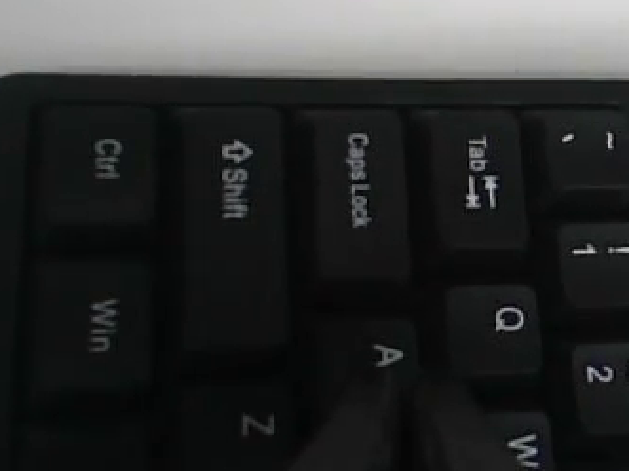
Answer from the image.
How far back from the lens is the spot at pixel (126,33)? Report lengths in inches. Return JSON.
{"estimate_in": 6.6}
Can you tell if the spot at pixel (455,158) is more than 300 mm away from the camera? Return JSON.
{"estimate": false}
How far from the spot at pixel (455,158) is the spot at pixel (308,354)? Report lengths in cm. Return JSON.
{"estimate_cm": 3.8}
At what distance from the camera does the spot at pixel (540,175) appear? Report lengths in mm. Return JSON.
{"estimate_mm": 146}
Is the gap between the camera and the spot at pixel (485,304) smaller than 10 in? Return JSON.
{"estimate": true}
